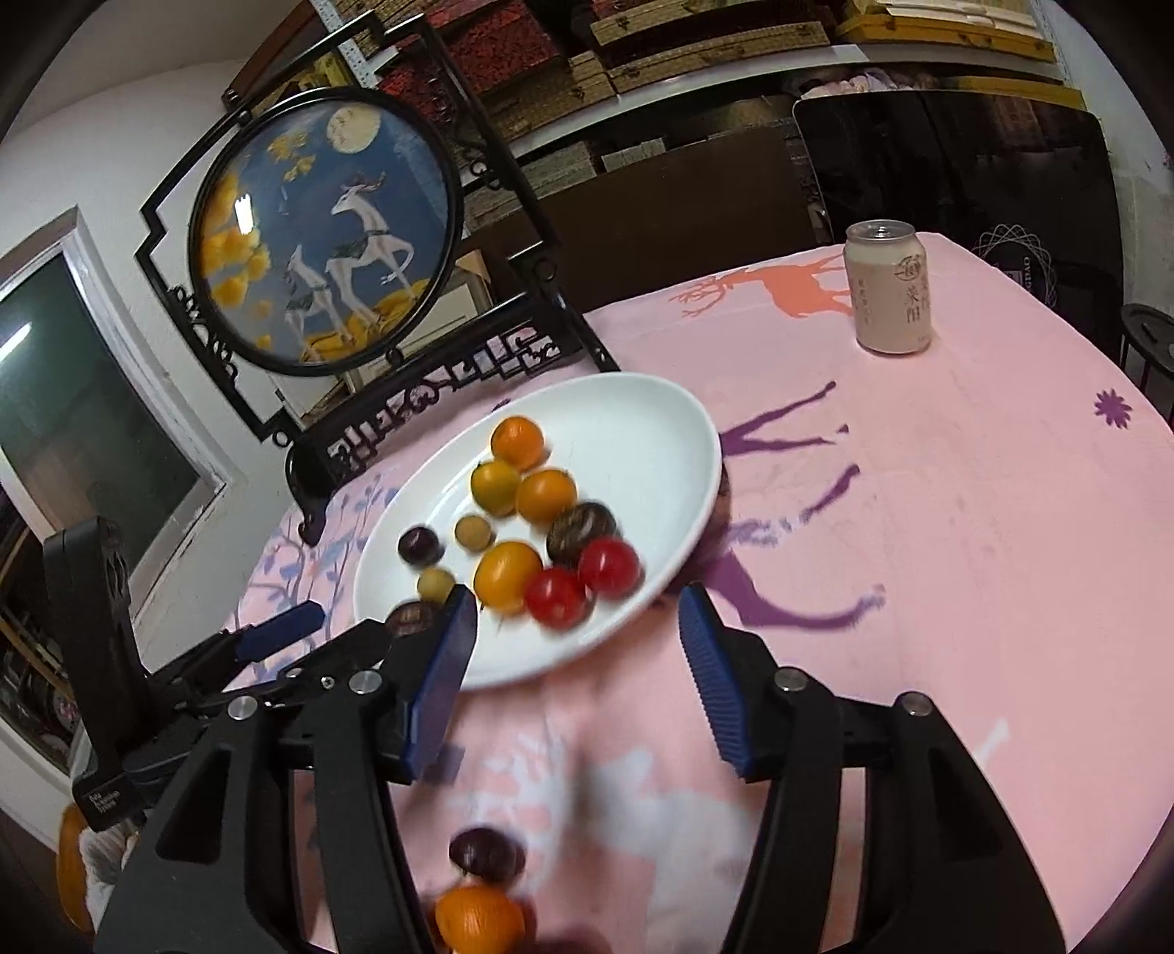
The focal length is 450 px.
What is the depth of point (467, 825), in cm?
16.0
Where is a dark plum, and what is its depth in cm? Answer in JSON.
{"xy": [486, 852], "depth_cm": 13.0}
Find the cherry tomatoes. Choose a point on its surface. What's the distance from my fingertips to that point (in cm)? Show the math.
Where the fingertips would meet: pixel (584, 604), depth ≈ 12.9 cm
Cherry tomatoes: pixel (610, 568), depth ≈ 20.1 cm
Forward = object depth − fingertip depth = 20.1 − 12.9 = 7.2 cm
Right of the fingertips ≈ 1.2 cm
Down from the fingertips ≈ 0.4 cm
Straight-line distance = √(forward² + right² + down²) = √(7.2² + 1.2² + 0.4²) = 7.3 cm
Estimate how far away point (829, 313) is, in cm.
33.7
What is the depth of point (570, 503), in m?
0.264
